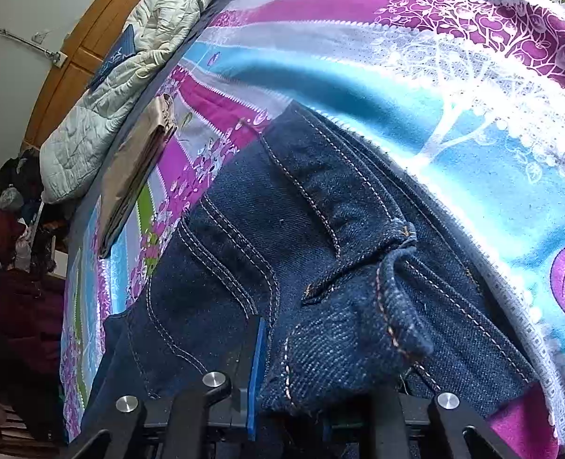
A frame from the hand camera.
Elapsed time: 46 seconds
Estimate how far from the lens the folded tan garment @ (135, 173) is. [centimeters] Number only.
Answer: 50.6
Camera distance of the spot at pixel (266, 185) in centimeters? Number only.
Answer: 18.6
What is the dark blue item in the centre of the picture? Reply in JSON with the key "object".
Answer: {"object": "folded denim garment"}
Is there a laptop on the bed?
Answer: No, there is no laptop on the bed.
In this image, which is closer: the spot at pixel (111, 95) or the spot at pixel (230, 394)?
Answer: spot at pixel (230, 394)
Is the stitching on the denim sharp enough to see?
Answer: Yes, the stitching on the denim is clearly visible.
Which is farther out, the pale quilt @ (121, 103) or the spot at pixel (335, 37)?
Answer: pale quilt @ (121, 103)
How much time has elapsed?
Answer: 46 seconds have elapsed.
